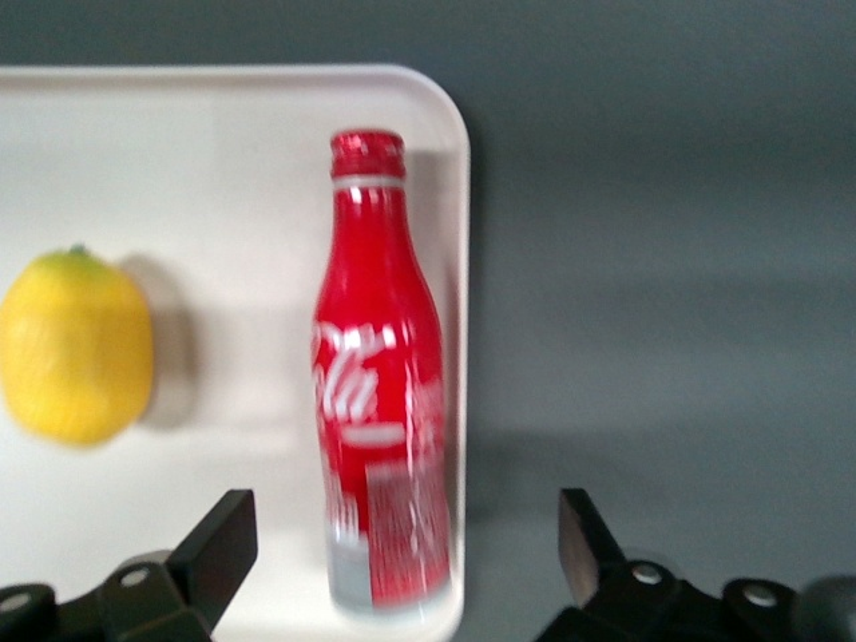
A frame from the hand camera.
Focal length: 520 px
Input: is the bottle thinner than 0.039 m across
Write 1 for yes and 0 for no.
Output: 0
